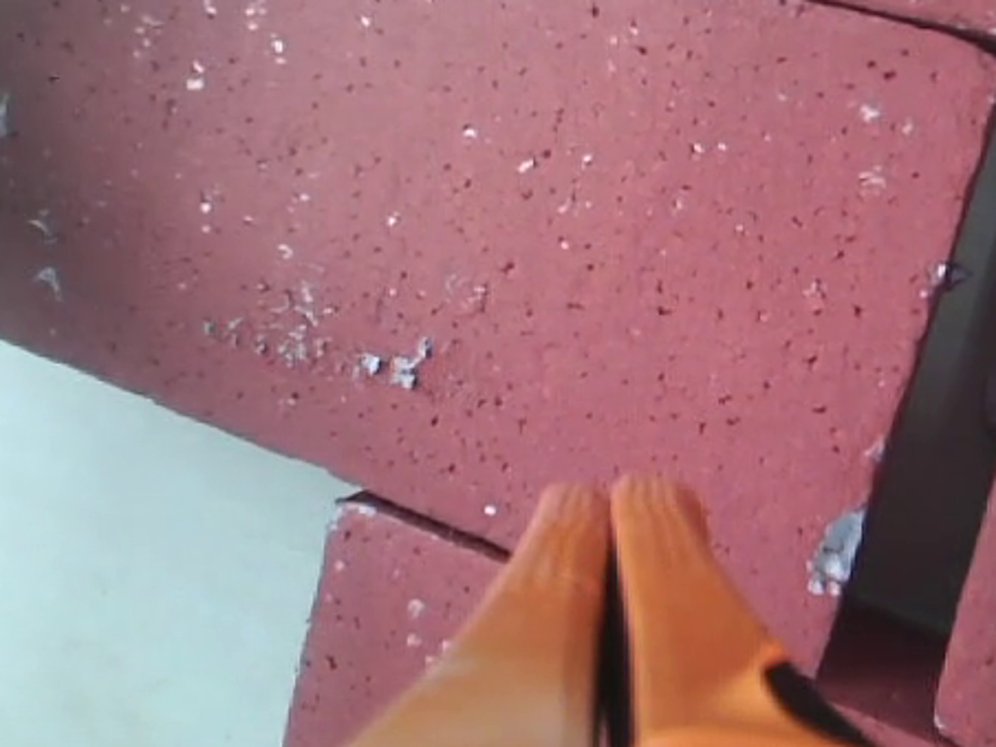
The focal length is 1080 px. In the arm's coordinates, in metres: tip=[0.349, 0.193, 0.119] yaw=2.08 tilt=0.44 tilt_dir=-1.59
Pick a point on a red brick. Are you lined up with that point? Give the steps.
Red brick: at (655, 199)
Spot straight below the gripper: (786, 390)
Offset right in the picture ≈ -0.027 m
Offset up in the picture ≈ 0.033 m
Picture right, in the arm's axes = (cos(yaw), sin(yaw)) = (cos(2.08), sin(2.08)) = (-0.487, 0.873)
Picture up, in the arm's axes = (-sin(yaw), cos(yaw)) = (-0.873, -0.487)
Move = offset right · picture right + offset up · picture up = -0.027 · (-0.487, 0.873) + 0.033 · (-0.873, -0.487) = (-0.016, -0.040) m
New position = tip + move = (0.349, 0.193) + (-0.016, -0.040) = (0.333, 0.153) m
Length of the move = √((-0.016)² + (-0.040)²) = 0.043 m
Lined up (within 0.02 m)? 0.043 ≥ 0.02, so no
